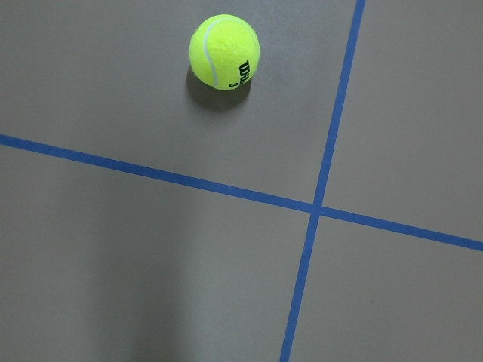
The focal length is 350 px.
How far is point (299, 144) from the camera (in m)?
0.376
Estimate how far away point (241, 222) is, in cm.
36.8
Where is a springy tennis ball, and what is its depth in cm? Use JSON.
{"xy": [223, 45], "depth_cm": 31.1}
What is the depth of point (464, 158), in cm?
39.1
